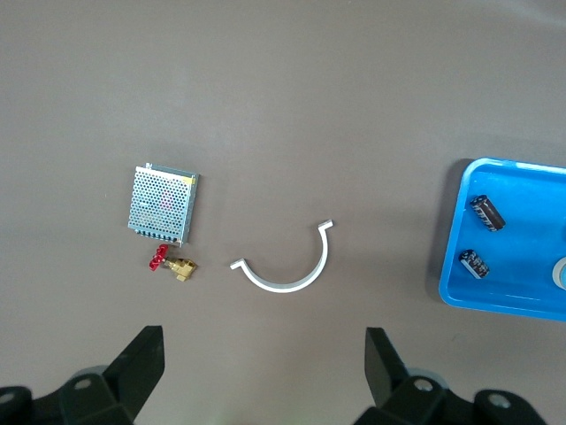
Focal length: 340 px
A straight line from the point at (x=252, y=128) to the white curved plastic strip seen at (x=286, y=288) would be 29.0 cm long.
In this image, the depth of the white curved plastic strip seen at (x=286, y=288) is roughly 62.3 cm.
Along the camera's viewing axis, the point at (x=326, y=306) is 64.5 cm out.
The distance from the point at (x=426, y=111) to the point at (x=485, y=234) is 24.3 cm.
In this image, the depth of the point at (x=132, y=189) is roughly 62.5 cm.
